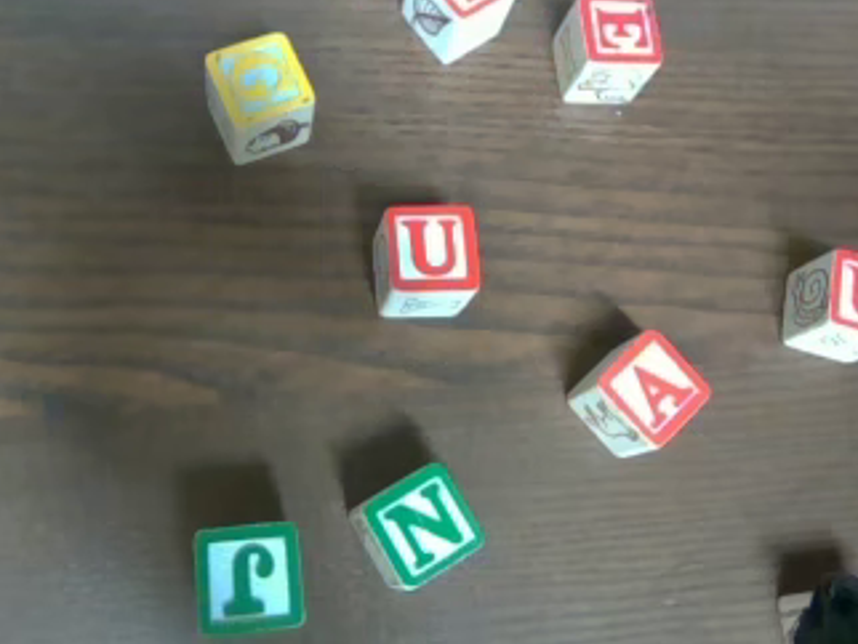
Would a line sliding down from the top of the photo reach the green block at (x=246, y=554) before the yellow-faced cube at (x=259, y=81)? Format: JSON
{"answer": "no"}
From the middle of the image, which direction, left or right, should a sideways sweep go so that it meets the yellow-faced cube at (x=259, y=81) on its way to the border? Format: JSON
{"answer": "left"}
